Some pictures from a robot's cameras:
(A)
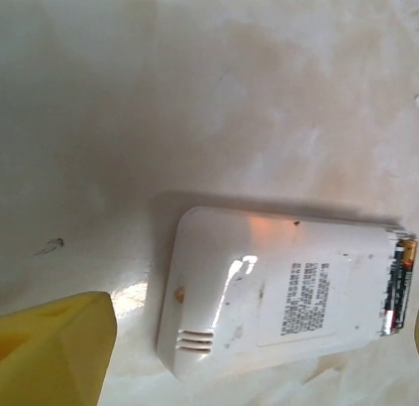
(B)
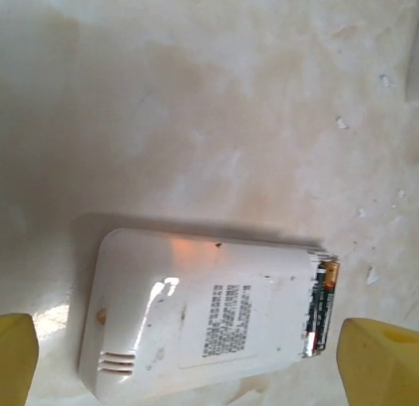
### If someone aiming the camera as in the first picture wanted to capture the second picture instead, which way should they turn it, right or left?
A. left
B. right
B

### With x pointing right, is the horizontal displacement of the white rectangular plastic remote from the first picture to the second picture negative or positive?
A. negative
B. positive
A

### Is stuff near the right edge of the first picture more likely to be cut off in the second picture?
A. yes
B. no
B

